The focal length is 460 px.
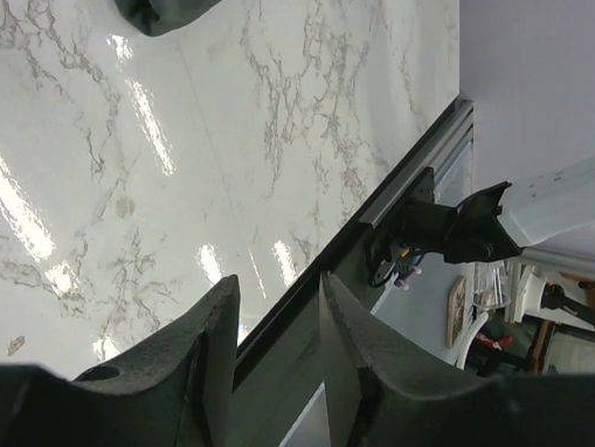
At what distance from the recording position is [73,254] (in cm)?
24.8

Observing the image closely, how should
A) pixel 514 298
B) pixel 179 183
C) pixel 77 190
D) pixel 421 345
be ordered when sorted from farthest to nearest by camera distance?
1. pixel 514 298
2. pixel 421 345
3. pixel 179 183
4. pixel 77 190

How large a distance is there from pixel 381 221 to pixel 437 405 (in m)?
0.521

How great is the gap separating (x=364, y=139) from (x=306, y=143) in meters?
0.111

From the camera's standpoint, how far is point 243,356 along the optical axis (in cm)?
40.0

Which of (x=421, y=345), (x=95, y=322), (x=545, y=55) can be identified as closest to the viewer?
(x=95, y=322)

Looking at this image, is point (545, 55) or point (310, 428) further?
point (545, 55)

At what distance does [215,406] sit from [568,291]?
62.85 inches

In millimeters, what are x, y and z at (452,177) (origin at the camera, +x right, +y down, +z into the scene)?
(258, -77, 771)

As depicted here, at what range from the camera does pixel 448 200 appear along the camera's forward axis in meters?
0.771

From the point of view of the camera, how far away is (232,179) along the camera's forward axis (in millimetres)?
343

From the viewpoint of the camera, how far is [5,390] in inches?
1.27

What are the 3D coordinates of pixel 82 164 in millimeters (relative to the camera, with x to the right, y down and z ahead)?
(-117, -32, 243)

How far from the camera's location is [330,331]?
113 mm

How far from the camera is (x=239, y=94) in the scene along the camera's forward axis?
0.331 meters

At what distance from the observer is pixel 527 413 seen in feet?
0.106

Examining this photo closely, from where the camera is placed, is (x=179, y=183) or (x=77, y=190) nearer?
(x=77, y=190)

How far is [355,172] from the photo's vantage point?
1.642 ft

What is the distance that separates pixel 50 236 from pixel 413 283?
579 mm

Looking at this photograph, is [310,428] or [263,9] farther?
[310,428]

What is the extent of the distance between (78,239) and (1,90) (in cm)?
8.4

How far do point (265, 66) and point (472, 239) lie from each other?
320 millimetres

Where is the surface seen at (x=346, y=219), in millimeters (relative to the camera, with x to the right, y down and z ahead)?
(53, -4, 504)
